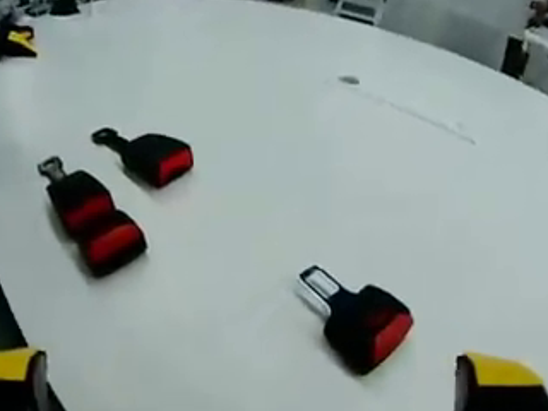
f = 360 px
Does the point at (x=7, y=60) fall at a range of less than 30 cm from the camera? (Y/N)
N.
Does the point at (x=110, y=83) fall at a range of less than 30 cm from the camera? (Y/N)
N.
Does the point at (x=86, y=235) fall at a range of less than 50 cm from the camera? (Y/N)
Y.
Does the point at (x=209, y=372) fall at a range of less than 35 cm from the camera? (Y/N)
Y.
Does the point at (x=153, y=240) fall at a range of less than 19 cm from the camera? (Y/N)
N.
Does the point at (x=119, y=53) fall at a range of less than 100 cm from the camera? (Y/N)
Y.
